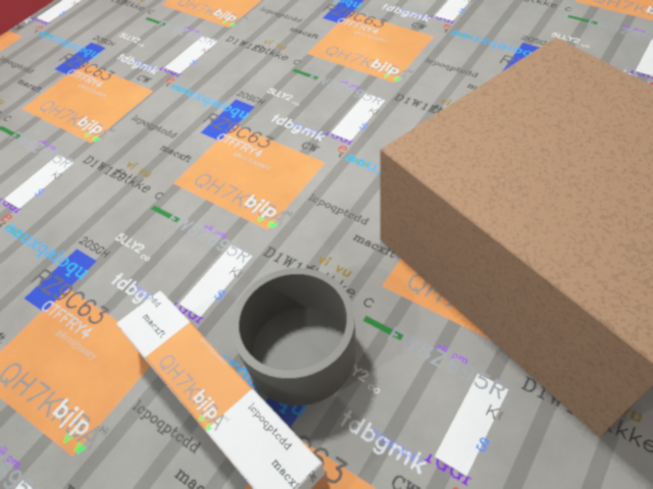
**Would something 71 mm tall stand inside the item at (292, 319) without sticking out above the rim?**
no

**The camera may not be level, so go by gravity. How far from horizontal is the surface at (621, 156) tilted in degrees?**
0

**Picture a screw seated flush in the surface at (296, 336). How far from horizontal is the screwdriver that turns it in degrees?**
90

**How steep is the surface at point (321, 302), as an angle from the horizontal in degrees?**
88

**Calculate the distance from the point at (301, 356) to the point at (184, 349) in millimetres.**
71

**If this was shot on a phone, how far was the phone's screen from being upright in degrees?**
54

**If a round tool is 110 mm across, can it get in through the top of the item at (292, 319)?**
no

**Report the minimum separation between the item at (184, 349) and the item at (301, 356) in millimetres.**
6

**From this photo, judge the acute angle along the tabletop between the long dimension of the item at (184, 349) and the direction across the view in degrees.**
46

